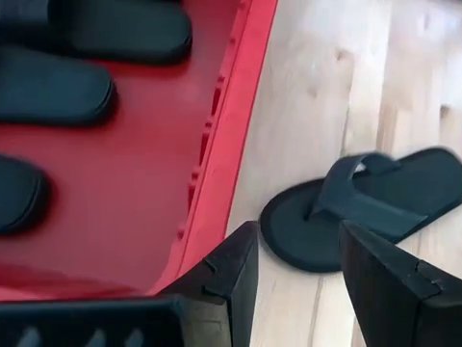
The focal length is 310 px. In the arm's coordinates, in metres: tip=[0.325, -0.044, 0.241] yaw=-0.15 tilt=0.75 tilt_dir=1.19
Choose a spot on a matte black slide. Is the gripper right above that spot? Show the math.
Matte black slide: at (130, 30)
Where the gripper would land: (232, 276)
Error right in the image: about -0.142 m
Error up in the image: about 0.283 m
Image right, in the arm's axes = (cos(yaw), sin(yaw)) = (cos(-0.15), sin(-0.15)) = (0.989, -0.149)
Image up, in the arm's axes = (-sin(yaw), cos(yaw)) = (0.149, 0.989)
Move = error right * image right + error up * image up = -0.142 * (0.989, -0.149) + 0.283 * (0.149, 0.989) = (-0.098, 0.301) m
New position = tip + move = (0.325, -0.044) + (-0.098, 0.301) = (0.227, 0.257) m
Length of the move = sqrt((-0.098)^2 + 0.301^2) = 0.317 m
Lined up (within 0.02 m)? 0.317 >= 0.02, so no
